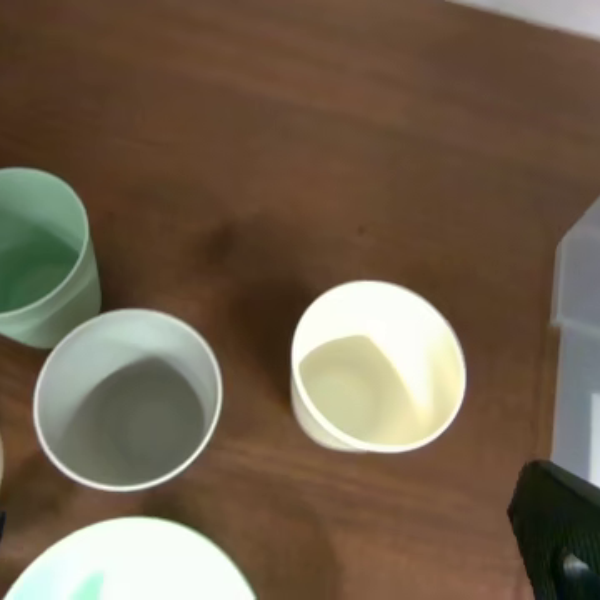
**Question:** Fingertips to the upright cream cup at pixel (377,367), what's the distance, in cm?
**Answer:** 23.0cm

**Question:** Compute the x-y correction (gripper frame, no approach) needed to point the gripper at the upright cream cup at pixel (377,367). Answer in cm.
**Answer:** right 6.7cm / down 10.0cm

